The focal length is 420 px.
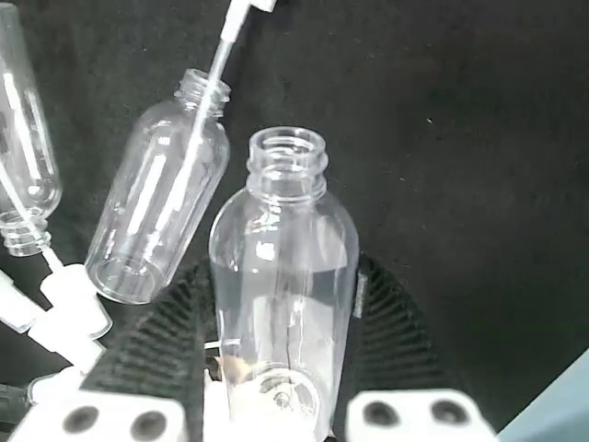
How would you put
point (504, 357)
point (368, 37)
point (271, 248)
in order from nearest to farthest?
point (271, 248), point (368, 37), point (504, 357)

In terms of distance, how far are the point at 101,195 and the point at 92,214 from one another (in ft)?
0.042

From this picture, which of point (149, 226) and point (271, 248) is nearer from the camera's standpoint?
point (271, 248)

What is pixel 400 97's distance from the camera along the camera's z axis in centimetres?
19.1

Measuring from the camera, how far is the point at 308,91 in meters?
0.192

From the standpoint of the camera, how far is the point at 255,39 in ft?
0.604

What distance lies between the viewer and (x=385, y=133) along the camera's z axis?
0.198m

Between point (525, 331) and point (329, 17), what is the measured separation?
0.665ft

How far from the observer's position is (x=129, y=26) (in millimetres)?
185

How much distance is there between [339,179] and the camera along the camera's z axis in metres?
0.209

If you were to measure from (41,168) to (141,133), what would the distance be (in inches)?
2.42

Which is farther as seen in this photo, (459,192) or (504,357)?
(504,357)

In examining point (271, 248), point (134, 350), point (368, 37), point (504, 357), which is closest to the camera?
point (134, 350)

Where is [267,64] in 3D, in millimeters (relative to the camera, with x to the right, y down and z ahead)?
(-10, -68, 188)

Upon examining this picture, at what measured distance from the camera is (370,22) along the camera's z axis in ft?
0.588

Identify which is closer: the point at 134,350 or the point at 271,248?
the point at 134,350

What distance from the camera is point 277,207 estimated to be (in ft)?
0.389

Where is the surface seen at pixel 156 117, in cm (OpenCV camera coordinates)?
(-5.5, -4.1, 17.5)

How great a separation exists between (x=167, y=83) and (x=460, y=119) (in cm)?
13.7

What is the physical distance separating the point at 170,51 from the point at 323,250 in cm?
12.5

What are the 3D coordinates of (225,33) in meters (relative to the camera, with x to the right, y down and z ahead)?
(-0.027, -0.075, 0.172)

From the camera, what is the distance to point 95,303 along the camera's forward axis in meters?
0.234

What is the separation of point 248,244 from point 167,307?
2.7 centimetres
